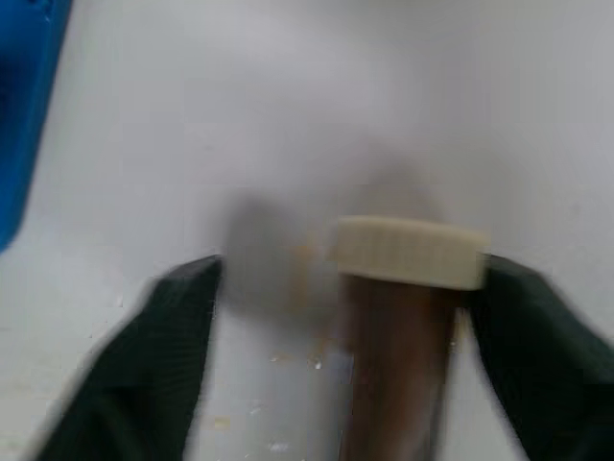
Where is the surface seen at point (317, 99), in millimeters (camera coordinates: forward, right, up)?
(102, 4, 34)

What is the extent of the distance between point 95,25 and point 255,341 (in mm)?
100

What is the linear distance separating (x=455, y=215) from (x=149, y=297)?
76 mm

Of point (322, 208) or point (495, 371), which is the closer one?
point (495, 371)

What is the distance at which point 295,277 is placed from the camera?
0.335 ft

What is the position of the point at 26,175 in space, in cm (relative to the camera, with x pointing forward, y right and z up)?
(10.6, -7.8, 1.5)

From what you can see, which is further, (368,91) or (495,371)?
(368,91)

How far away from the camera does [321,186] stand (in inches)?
3.99

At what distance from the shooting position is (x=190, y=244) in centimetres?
10.4

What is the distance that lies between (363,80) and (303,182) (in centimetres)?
3.1

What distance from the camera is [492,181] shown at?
0.325ft

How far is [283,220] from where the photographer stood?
0.102 meters

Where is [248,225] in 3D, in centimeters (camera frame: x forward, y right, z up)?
(10.3, -1.5, 0.1)

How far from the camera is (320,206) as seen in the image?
10.1 cm

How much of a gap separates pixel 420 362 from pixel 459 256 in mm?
25

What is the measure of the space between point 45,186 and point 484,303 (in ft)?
0.393

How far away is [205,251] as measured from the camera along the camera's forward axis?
0.341 ft

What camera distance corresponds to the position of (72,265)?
10.7 centimetres

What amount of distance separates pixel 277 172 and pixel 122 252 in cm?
4.9

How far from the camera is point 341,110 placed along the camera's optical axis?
101mm

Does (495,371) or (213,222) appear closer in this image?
(495,371)
